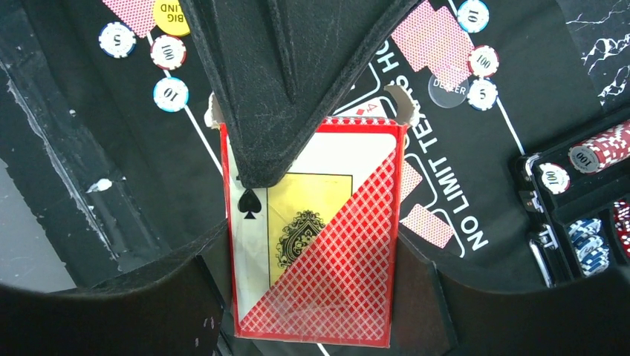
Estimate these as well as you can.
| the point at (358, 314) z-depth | 12 cm |
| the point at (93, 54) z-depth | 37 cm |
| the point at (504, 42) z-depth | 40 cm |
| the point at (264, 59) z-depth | 9 cm |
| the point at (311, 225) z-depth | 12 cm |
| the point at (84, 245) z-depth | 38 cm |
